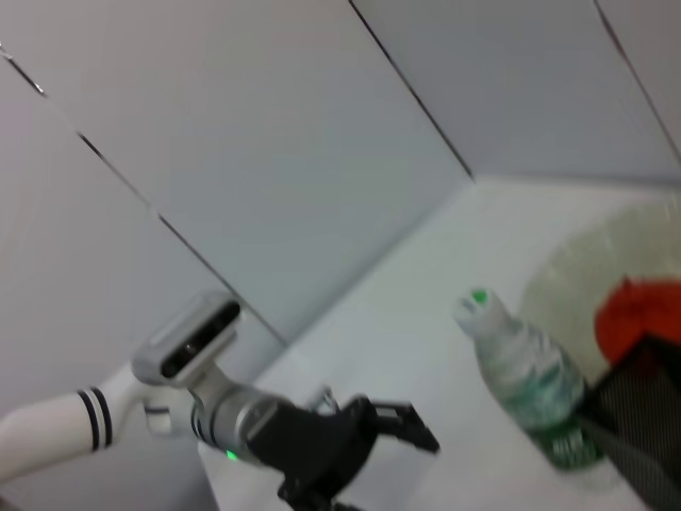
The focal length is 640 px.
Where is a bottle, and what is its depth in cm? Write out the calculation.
Position in the image: (533, 378)
Edges: (509, 414), (573, 363)
Size in pixels = √((573 - 509)² + (414 - 363)²) = 82 px
Real size ≈ 5.7 cm
Depth = focal length × real size / size in pixels = 640 × 5.7 / 82 = 44.5 cm
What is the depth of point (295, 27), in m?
0.906
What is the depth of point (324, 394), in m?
0.795
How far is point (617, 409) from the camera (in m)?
0.415
